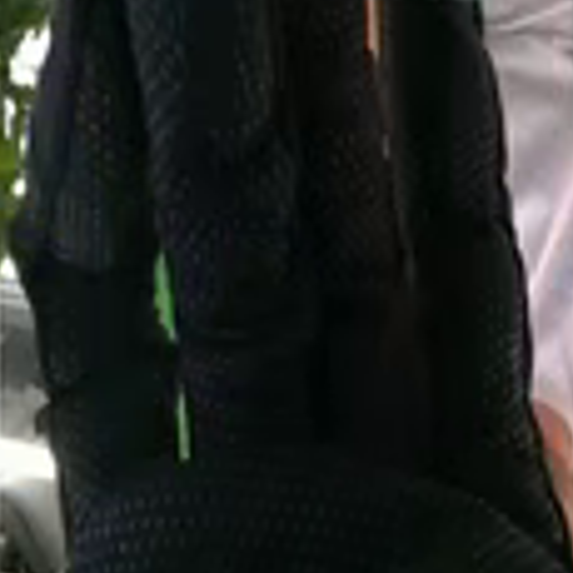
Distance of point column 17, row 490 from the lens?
132.8 inches, roughly.
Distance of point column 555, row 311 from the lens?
27.8 inches, roughly.
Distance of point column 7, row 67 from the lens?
103.9 inches, roughly.
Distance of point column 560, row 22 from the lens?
26.2 inches, roughly.
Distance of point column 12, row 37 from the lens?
100.2 inches, roughly.
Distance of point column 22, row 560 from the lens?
133.7 inches, roughly.
